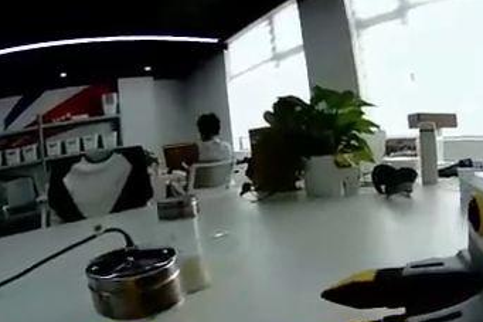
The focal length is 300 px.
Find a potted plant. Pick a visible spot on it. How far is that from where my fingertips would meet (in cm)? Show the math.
Where the fingertips would meet: pixel (252, 312), depth ≈ 12.4 cm
Potted plant: pixel (315, 136), depth ≈ 91.9 cm
Ahead = object depth - fingertip depth = 91.9 - 12.4 = 79.5 cm
Right of the fingertips ≈ 18.3 cm
Down from the fingertips ≈ -24.2 cm
Straight-line distance = √(ahead² + right² + down²) = √(79.5² + 18.3² + (-24.2)²) = 85.1 cm
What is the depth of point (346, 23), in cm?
239.3
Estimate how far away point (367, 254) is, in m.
0.434
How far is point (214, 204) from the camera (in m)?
1.005
